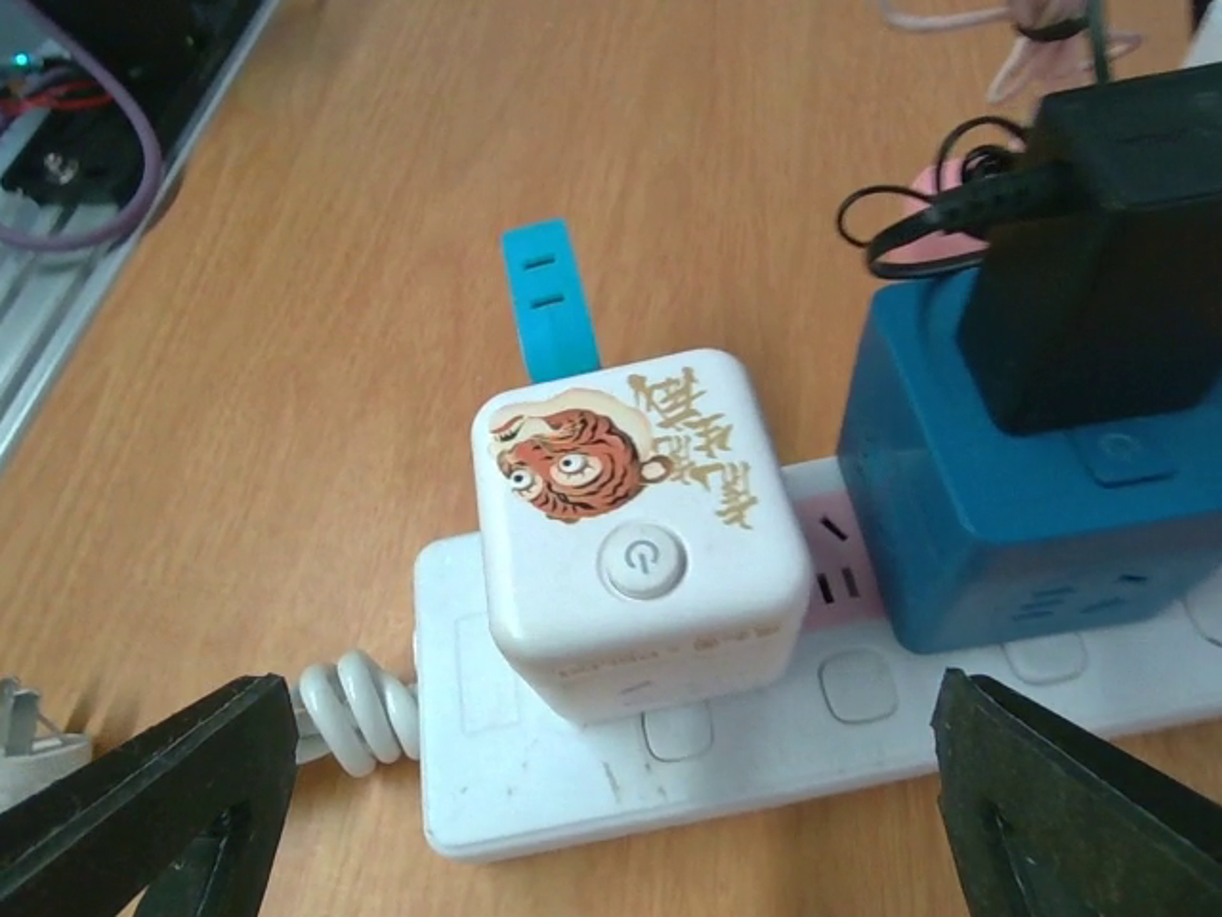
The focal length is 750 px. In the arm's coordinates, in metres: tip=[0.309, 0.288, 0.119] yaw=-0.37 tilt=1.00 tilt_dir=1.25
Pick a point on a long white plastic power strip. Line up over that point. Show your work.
Long white plastic power strip: pixel (764, 755)
Where the gripper would land: (641, 799)
Offset right in the picture: about 0.027 m
Offset up in the picture: about 0.008 m
Picture right, in the arm's axes = (cos(yaw), sin(yaw)) = (cos(-0.37), sin(-0.37)) = (0.932, -0.362)
Picture up, in the arm's axes = (-sin(yaw), cos(yaw)) = (0.362, 0.932)
Move = offset right * picture right + offset up * picture up = 0.027 * (0.932, -0.362) + 0.008 * (0.362, 0.932) = (0.028, -0.002) m
Goal = tip + move = (0.309, 0.288) + (0.028, -0.002) = (0.337, 0.286) m
Length of the move = sqrt(0.028^2 + (-0.002)^2) = 0.028 m
Lined up to begin with (within 0.02 m)? 0.028 >= 0.02, so no
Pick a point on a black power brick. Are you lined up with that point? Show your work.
Black power brick: pixel (1117, 266)
Where the gripper would land: (641, 799)
Offset right in the picture: about 0.068 m
Offset up in the picture: about 0.051 m
Picture right, in the arm's axes = (cos(yaw), sin(yaw)) = (cos(-0.37), sin(-0.37)) = (0.932, -0.362)
Picture up, in the arm's axes = (-sin(yaw), cos(yaw)) = (0.362, 0.932)
Move = offset right * picture right + offset up * picture up = 0.068 * (0.932, -0.362) + 0.051 * (0.362, 0.932) = (0.082, 0.023) m
Goal = tip + move = (0.309, 0.288) + (0.082, 0.023) = (0.391, 0.311) m
Length of the move = sqrt(0.082^2 + 0.023^2) = 0.085 m
Lined up (within 0.02 m)? 0.085 >= 0.02, so no
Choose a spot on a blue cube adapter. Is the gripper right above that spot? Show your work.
Blue cube adapter: pixel (993, 516)
Where the gripper would land: (641, 799)
Offset right in the picture: about 0.061 m
Offset up in the picture: about 0.033 m
Picture right, in the arm's axes = (cos(yaw), sin(yaw)) = (cos(-0.37), sin(-0.37)) = (0.932, -0.362)
Picture up, in the arm's axes = (-sin(yaw), cos(yaw)) = (0.362, 0.932)
Move = offset right * picture right + offset up * picture up = 0.061 * (0.932, -0.362) + 0.033 * (0.362, 0.932) = (0.069, 0.009) m
Goal = tip + move = (0.309, 0.288) + (0.069, 0.009) = (0.378, 0.297) m
Length of the move = sqrt(0.069^2 + 0.009^2) = 0.070 m
Lined up (within 0.02 m)? 0.070 >= 0.02, so no
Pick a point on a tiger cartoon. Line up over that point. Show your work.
Tiger cartoon: pixel (575, 465)
Where the gripper would land: (641, 799)
Offset right in the picture: about -0.008 m
Offset up in the picture: about 0.049 m
Picture right, in the arm's axes = (cos(yaw), sin(yaw)) = (cos(-0.37), sin(-0.37)) = (0.932, -0.362)
Picture up, in the arm's axes = (-sin(yaw), cos(yaw)) = (0.362, 0.932)
Move = offset right * picture right + offset up * picture up = -0.008 * (0.932, -0.362) + 0.049 * (0.362, 0.932) = (0.010, 0.049) m
Goal = tip + move = (0.309, 0.288) + (0.010, 0.049) = (0.319, 0.337) m
Length of the move = sqrt(0.010^2 + 0.049^2) = 0.050 m
Lined up to begin with (within 0.02 m)? 0.050 >= 0.02, so no
